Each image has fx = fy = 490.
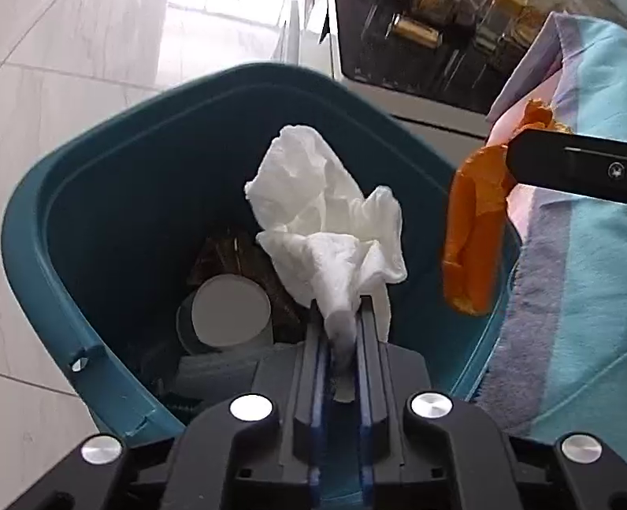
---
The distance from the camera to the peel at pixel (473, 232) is 6.0 inches.
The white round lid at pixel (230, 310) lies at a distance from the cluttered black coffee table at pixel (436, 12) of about 33.0 inches.
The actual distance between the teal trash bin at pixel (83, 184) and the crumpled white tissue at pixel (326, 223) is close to 4.6 inches.
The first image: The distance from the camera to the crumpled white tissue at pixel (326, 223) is 5.3 inches.
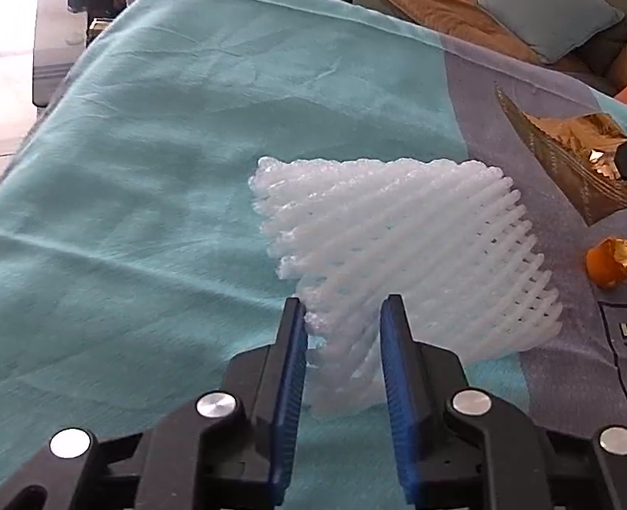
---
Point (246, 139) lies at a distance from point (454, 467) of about 7.2 inches.
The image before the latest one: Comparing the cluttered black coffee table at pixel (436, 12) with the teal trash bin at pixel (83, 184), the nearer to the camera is the teal trash bin.
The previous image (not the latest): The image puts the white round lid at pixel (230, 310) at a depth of 11.9 inches.
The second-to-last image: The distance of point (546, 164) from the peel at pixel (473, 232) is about 1.3 inches.
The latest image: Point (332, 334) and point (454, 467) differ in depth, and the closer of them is point (454, 467).
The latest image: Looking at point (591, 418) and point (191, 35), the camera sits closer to point (591, 418).
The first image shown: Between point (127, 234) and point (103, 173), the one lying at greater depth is point (127, 234).
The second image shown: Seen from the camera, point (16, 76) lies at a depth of 48.2 inches.
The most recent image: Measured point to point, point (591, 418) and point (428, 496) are 5.9 inches apart.
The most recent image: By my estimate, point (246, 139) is 8.7 inches from the camera.
